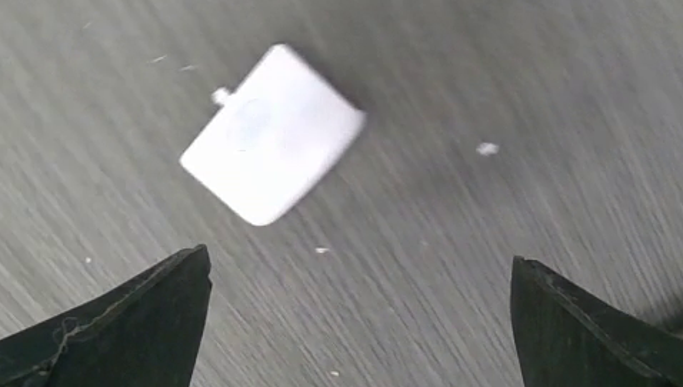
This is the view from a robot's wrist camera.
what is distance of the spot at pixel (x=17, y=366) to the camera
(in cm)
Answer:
It's roughly 7.9 centimetres from the lens.
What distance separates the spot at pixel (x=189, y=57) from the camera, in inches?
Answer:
7.2 inches, roughly.
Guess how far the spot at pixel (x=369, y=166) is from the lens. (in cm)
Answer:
The spot at pixel (x=369, y=166) sits about 19.1 centimetres away.
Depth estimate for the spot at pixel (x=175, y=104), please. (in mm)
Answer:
Roughly 187 millimetres from the viewpoint.
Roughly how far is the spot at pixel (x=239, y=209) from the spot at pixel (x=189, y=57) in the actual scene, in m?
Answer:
Straight line: 0.048 metres.
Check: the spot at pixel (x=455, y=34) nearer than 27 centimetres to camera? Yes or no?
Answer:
Yes.
